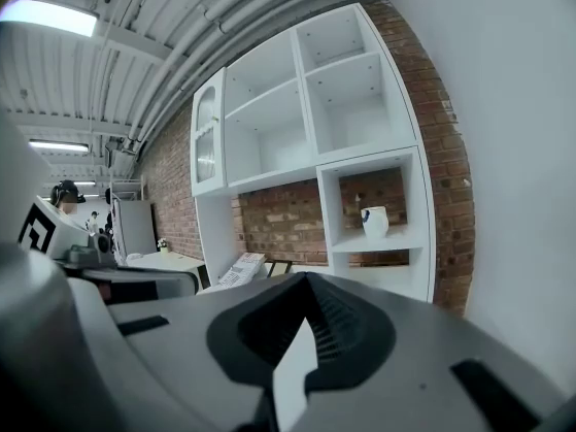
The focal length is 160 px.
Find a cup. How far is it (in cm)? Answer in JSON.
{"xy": [375, 222], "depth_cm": 43.5}
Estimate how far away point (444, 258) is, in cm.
54.8
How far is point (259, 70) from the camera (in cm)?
69.9
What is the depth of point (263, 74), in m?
0.732
